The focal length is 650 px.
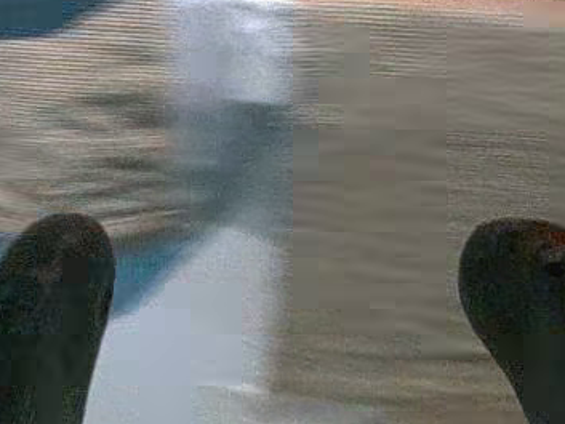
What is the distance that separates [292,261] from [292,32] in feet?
0.269

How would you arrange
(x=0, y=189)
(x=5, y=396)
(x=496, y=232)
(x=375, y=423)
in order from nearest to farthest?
(x=5, y=396), (x=496, y=232), (x=0, y=189), (x=375, y=423)

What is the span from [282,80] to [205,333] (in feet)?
0.391

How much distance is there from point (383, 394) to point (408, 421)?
17 millimetres

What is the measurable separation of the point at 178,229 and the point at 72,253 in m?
0.140

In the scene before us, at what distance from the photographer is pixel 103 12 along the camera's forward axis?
0.182m

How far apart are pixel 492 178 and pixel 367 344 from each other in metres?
0.080

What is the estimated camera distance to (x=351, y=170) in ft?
0.660

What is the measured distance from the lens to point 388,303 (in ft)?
0.749

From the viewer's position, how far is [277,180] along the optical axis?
8.19 inches

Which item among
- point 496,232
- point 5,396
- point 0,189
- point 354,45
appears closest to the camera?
point 5,396

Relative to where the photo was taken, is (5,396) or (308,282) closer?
(5,396)

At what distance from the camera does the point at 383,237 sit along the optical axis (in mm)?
213

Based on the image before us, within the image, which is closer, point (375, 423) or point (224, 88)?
point (224, 88)

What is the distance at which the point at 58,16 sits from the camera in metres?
0.184

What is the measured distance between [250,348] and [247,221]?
63 millimetres

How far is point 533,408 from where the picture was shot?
0.090 metres

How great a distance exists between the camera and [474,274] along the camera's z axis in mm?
103

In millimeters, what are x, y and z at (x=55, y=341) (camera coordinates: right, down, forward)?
(-25, 14, 70)

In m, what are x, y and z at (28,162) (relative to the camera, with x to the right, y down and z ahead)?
(-0.083, -0.016, 0.206)

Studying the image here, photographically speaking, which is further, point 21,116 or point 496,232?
point 21,116

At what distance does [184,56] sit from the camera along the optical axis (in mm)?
185

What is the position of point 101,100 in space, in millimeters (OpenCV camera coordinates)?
(-55, -34, 192)
